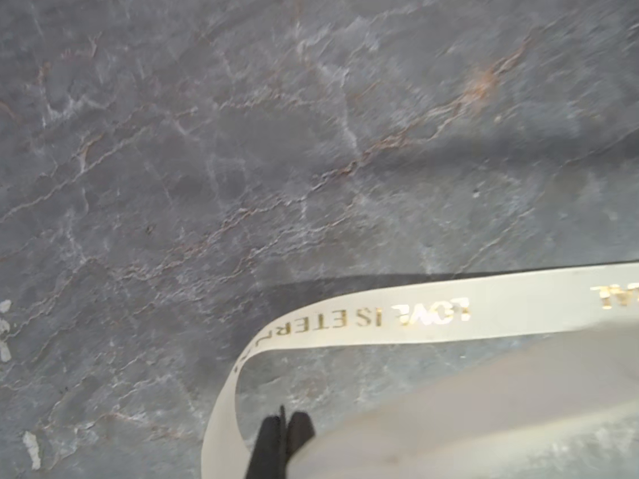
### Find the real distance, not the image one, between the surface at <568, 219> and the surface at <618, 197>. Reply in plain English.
Straight-line distance, the surface at <568, 219> to the surface at <618, 197>: 2.3 cm.

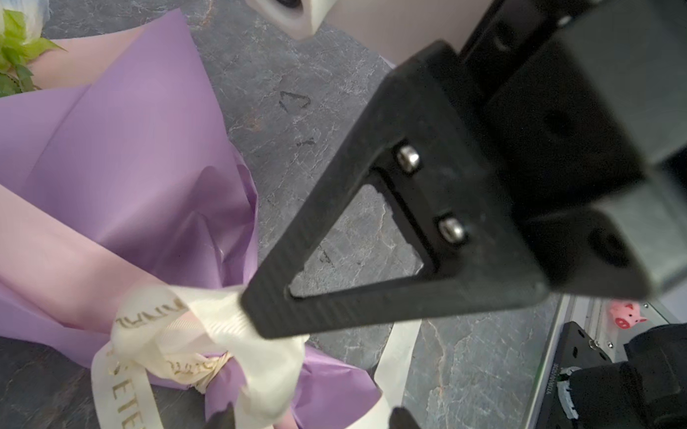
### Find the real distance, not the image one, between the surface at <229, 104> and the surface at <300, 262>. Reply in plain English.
Straight-line distance, the surface at <229, 104> to the surface at <300, 262>: 32.3 cm.

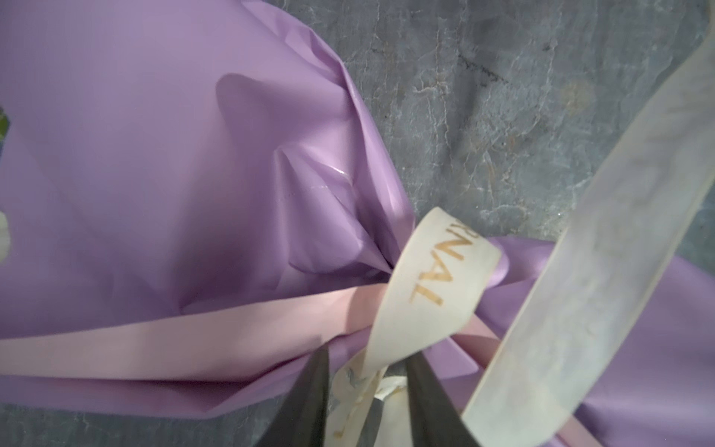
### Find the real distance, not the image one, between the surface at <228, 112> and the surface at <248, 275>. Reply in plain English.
Straight-line distance, the surface at <228, 112> to the surface at <248, 275>: 6.8 cm.

